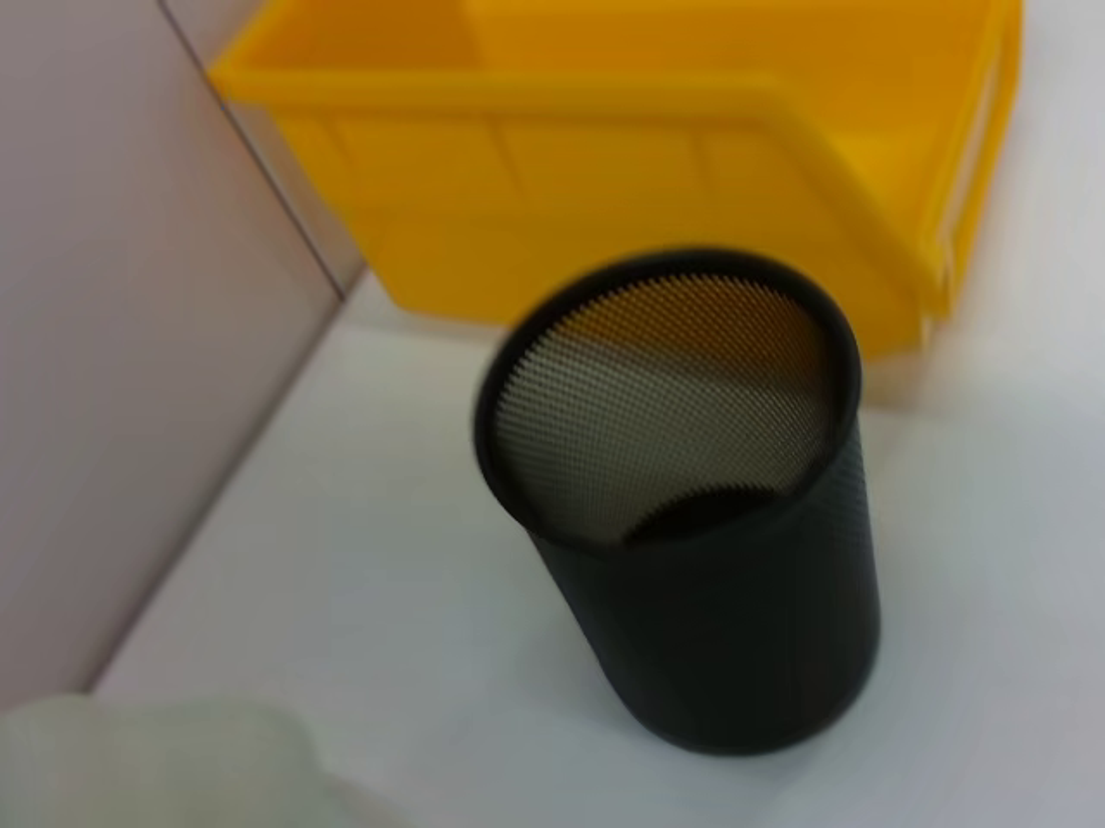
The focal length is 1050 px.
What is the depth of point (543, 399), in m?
0.257
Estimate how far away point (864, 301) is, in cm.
29.9
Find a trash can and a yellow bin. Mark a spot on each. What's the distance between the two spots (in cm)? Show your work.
Trash can: pixel (669, 430), depth: about 29.0 cm
Yellow bin: pixel (501, 147), depth: about 30.4 cm
Offset across the image: about 9.4 cm
Depth offset = 30.4 - 29.0 = 1.4 cm
Straight-line distance = sqrt(offset across the image^2 + depth offset^2) = sqrt(9.4^2 + 1.4^2) = 9.5 cm
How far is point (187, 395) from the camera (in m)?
0.374
